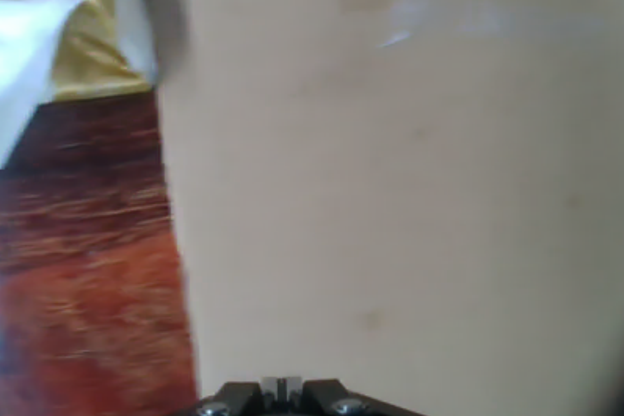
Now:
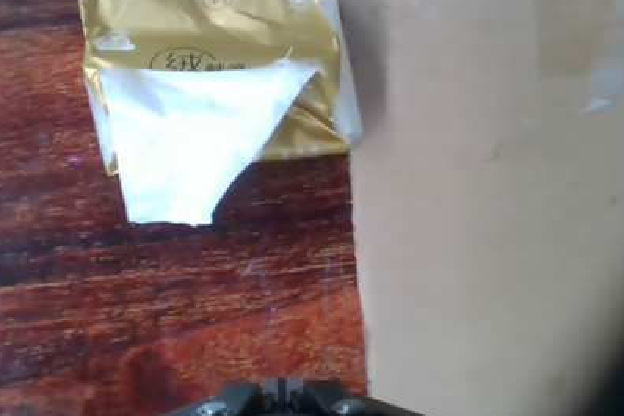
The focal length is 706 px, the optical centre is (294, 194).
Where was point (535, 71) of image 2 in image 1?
[337, 2]
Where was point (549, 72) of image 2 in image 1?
[351, 3]
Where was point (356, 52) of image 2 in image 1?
out of view
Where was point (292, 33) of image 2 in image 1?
out of view
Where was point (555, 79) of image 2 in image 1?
[358, 10]
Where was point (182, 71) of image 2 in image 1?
out of view
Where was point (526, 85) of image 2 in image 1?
[328, 17]
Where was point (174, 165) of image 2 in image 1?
out of view
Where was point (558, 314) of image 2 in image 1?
[373, 248]
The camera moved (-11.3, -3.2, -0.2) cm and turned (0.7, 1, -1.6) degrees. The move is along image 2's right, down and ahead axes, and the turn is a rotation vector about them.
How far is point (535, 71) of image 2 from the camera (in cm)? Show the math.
In image 1: (337, 2)
Lens distortion: small
Corrected for the turn = (337, 2) rotated by (-0.7, -1, 1.6) degrees = (330, 13)
Parallax in x = 330 - 535 = -205 px
Pixels from centre = 330 - 294 = 36 px
Depth = (focal length * move right - pixels from centre * move ahead) / parallax = (706 * (-11.3) - 36 * (-0.2)) / (-205) = (-7977.8 - (-7.2)) / (-205) = -7970.6 / (-205) = 38.9 cm
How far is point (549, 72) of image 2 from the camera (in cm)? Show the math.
In image 1: (351, 3)
Lens distortion: small
Corrected for the turn = (351, 3) rotated by (-0.7, -1, 1.6) degrees = (344, 14)
Parallax in x = 344 - 549 = -205 px
Pixels from centre = 344 - 294 = 50 px
Depth = (focal length * move right - pixels from centre * move ahead) / parallax = (706 * (-11.3) - 50 * (-0.2)) / (-205) = (-7977.8 - (-10)) / (-205) = -7967.8 / (-205) = 38.9 cm
